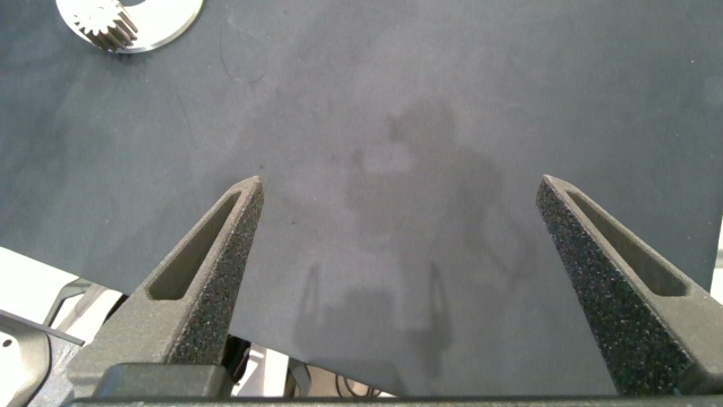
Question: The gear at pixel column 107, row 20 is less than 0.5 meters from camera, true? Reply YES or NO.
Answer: YES.

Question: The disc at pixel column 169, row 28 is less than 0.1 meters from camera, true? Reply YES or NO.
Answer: NO.

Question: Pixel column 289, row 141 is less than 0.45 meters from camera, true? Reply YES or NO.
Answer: YES.

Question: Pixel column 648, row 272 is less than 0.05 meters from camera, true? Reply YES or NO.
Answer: NO.

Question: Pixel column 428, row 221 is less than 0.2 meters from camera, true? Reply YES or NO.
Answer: NO.

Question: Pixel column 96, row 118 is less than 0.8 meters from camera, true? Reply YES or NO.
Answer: YES.

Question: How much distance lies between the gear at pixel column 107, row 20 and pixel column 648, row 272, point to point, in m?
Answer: Straight line: 0.432 meters.

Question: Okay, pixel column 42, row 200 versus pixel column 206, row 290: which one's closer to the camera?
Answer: I'd say pixel column 206, row 290.

